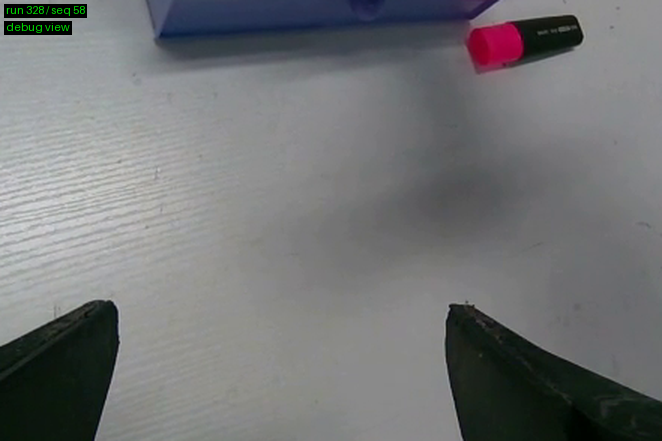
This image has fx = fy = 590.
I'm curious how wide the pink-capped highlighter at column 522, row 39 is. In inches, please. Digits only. 1.1
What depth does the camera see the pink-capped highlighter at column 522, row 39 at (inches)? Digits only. 15.7
